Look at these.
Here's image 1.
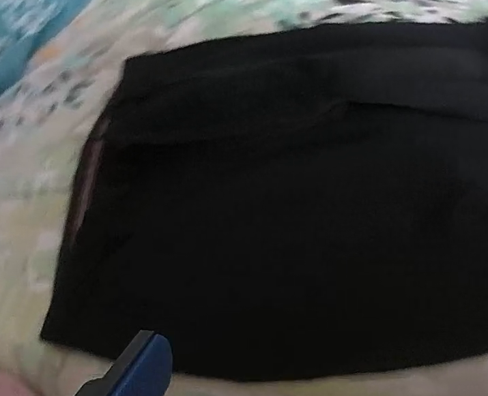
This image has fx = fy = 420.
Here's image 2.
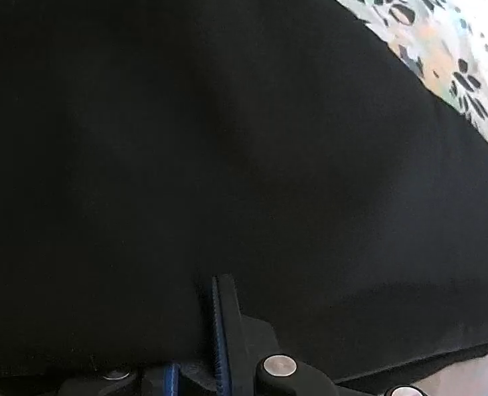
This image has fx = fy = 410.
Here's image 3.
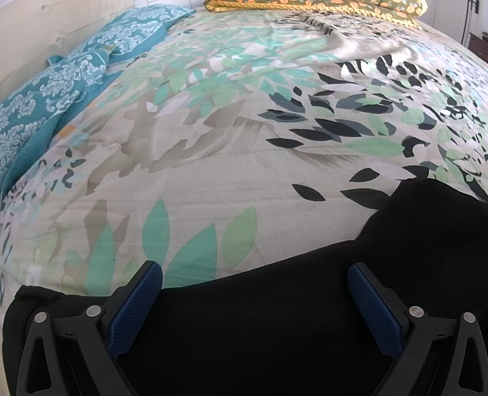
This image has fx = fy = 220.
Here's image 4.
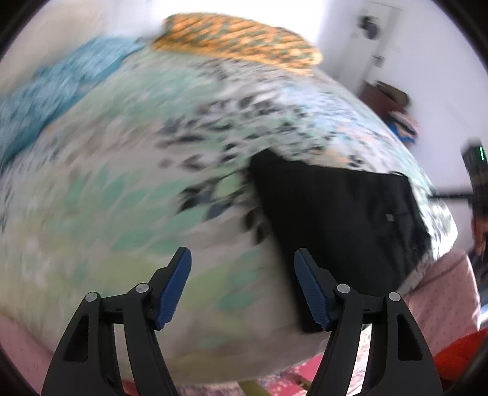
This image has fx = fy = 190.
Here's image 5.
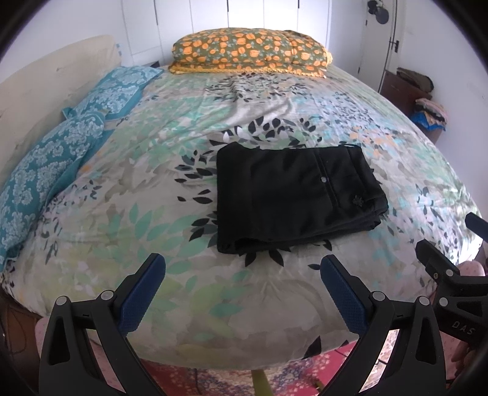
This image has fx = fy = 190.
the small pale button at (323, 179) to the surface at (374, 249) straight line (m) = 0.163
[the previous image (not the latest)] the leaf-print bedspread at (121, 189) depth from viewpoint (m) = 0.235
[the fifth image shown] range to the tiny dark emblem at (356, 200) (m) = 0.275
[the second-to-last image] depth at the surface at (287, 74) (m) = 0.803
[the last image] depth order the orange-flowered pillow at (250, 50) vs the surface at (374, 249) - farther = orange-flowered pillow at (250, 50)
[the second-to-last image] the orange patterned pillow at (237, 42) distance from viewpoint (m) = 0.747
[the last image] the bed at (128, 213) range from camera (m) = 0.352
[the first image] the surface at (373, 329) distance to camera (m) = 0.247
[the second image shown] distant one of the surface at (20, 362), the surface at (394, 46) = surface at (394, 46)
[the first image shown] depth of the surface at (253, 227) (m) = 0.308
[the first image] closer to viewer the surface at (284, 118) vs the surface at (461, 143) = surface at (461, 143)
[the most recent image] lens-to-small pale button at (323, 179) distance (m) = 0.315
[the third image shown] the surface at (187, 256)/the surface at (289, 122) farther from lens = surface at (289, 122)
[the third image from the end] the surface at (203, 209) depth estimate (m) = 0.153
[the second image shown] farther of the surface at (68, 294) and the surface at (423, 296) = surface at (423, 296)
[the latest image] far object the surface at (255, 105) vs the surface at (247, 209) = surface at (255, 105)
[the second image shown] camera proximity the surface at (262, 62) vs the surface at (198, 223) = surface at (198, 223)
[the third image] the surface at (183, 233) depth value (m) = 0.144
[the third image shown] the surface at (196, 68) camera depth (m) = 0.314
